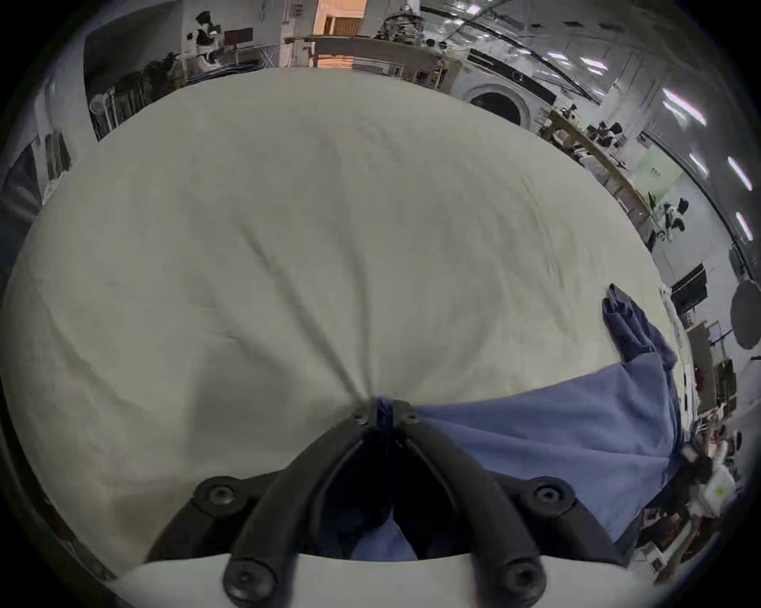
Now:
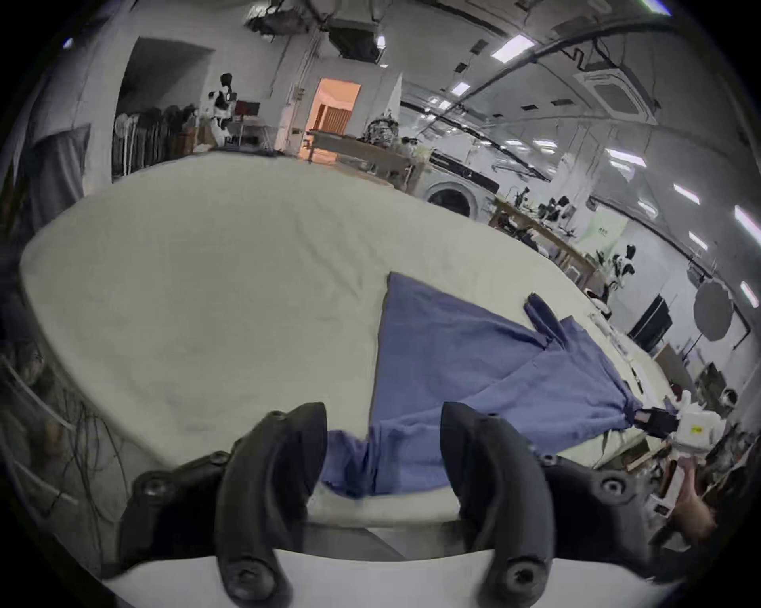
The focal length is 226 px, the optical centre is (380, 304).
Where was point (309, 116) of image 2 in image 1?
[313, 30]
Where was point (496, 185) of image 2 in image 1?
[552, 96]
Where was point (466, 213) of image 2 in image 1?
[517, 121]
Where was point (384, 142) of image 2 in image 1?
[407, 38]
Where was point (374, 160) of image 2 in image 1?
[397, 62]
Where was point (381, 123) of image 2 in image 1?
[400, 18]
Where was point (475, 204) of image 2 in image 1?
[527, 114]
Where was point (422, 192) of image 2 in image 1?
[460, 94]
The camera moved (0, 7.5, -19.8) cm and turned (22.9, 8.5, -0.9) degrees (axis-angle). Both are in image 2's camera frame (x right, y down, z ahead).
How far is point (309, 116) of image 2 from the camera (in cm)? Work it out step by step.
Same point in image 1: (313, 30)
Lens distortion: too large to triangulate
Estimated depth ≈ 468.1 cm
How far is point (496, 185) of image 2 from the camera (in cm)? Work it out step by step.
Same point in image 1: (552, 96)
Lens distortion: too large to triangulate
Estimated depth ≈ 141.5 cm
